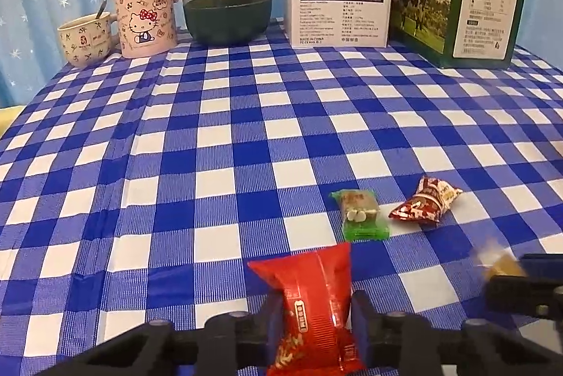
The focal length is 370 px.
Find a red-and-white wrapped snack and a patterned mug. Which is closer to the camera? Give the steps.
Red-and-white wrapped snack: at (427, 201), depth: about 22.3 cm
Patterned mug: at (86, 38), depth: about 40.1 cm
Comparison: 22.3 < 40.1
Answer: red-and-white wrapped snack
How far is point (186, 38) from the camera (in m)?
0.493
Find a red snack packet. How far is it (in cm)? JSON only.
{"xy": [312, 316], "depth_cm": 14.1}
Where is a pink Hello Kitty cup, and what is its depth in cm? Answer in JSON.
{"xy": [144, 11], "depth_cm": 40.1}
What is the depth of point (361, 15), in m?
0.434
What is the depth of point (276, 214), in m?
0.231
